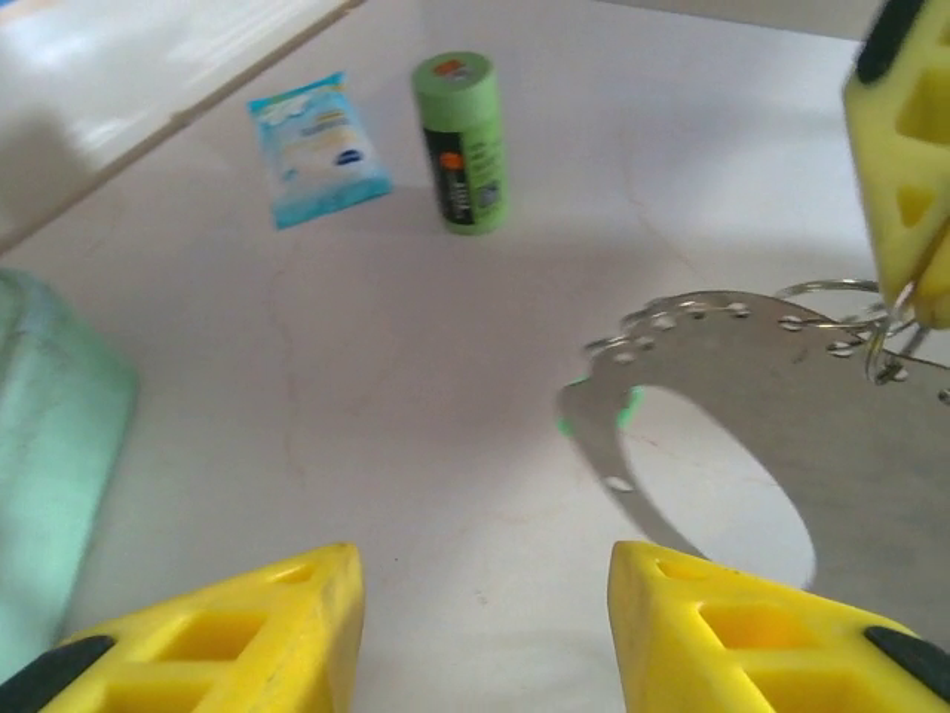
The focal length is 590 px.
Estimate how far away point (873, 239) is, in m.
0.093
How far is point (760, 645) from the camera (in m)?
0.072
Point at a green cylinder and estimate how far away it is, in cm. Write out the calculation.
Position in the image: (456, 82)
Opposite edges: (449, 52), (481, 232)
Apparent size = sqrt((481 - 449)^2 + (232 - 52)^2) = 183 px
Actual size ≈ 11.3 cm
Distance = focal length * actual size / apparent size = 590 * 11.3 / 183 = 36.4 cm
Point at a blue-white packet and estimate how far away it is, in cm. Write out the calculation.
Position in the image: (324, 170)
Opposite edges: (266, 165), (364, 132)
Apparent size = sqrt((364 - 266)^2 + (165 - 132)^2) = 103 px
Actual size ≈ 8.5 cm
Distance = focal length * actual size / apparent size = 590 * 8.5 / 103 = 48.7 cm
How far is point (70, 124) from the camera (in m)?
0.503
